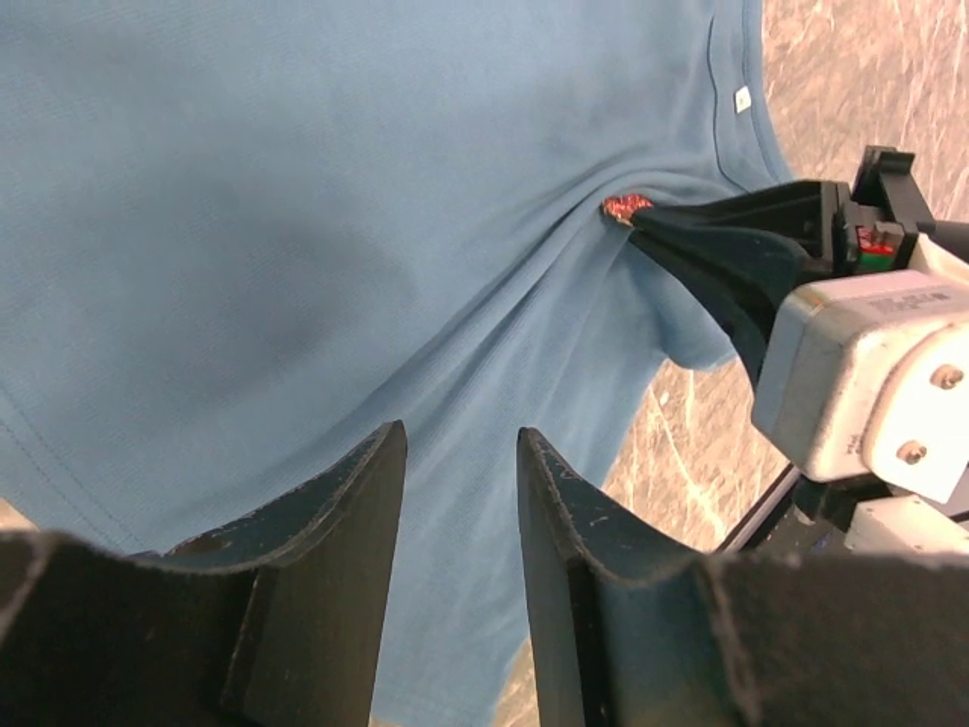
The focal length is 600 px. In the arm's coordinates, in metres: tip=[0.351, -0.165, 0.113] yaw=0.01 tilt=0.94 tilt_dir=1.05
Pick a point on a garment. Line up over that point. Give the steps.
Garment: pixel (300, 223)
Where the gripper would land: (324, 389)
Gap right in the picture ≈ -0.008 m
Gap up in the picture ≈ 0.062 m
Picture right, in the arm's axes = (cos(yaw), sin(yaw)) = (cos(0.01), sin(0.01)) = (1.000, 0.010)
Picture up, in the arm's axes = (-sin(yaw), cos(yaw)) = (-0.010, 1.000)
Move = gap right * picture right + gap up * picture up = -0.008 * (1.000, 0.010) + 0.062 * (-0.010, 1.000) = (-0.009, 0.062) m
Target = tip + move = (0.351, -0.165) + (-0.009, 0.062) = (0.342, -0.103) m
Length of the move = sqrt((-0.009)^2 + 0.062^2) = 0.063 m
Lined up to begin with (within 0.02 m)? 0.063 >= 0.02, so no
